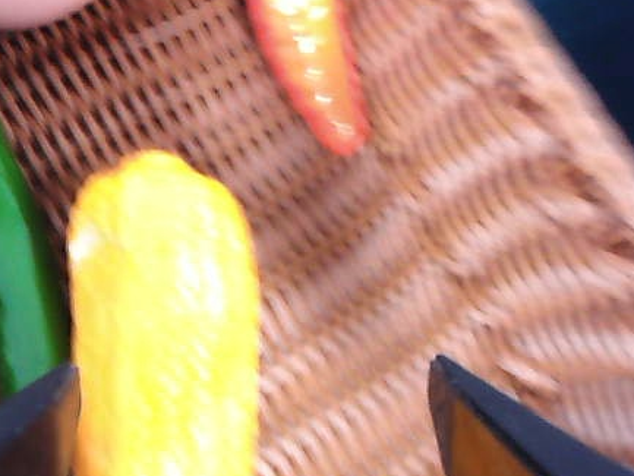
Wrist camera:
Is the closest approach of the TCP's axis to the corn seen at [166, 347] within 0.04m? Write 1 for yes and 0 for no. 1
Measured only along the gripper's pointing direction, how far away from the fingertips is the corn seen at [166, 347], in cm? Still 3cm.
